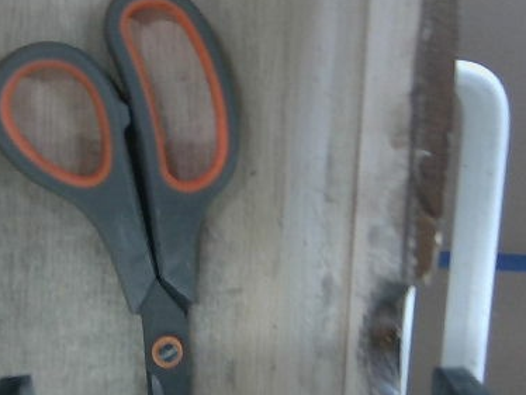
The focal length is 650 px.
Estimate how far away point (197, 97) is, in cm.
21.6
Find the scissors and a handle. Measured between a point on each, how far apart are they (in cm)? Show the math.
Scissors: pixel (151, 231), depth ≈ 21.1 cm
Handle: pixel (182, 200), depth ≈ 20.9 cm
Offset across the image ≈ 1.4 cm
Depth offset = 21.1 - 20.9 = 0.2 cm
Total distance = √(offset across the image² + depth offset²) = √(1.4² + 0.2²) = 1.4 cm
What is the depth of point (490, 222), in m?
0.198
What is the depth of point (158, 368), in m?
0.217
